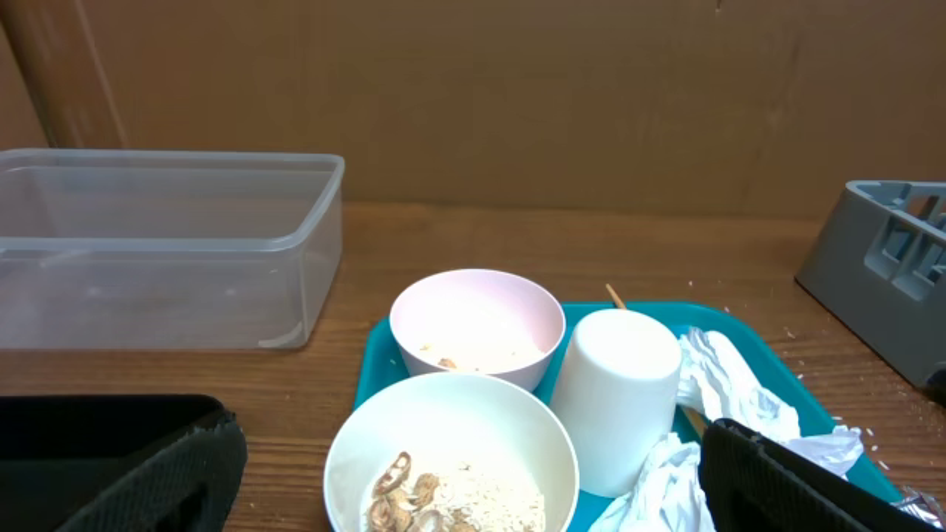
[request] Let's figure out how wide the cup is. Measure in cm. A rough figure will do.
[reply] The real width of the cup is roughly 6 cm.
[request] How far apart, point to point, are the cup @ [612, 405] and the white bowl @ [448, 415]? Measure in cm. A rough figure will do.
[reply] The vector from the cup @ [612, 405] to the white bowl @ [448, 415] has a length of 9 cm.
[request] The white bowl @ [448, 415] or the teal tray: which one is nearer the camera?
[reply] The white bowl @ [448, 415] and the teal tray differ in depth, and the closer of them is the white bowl.
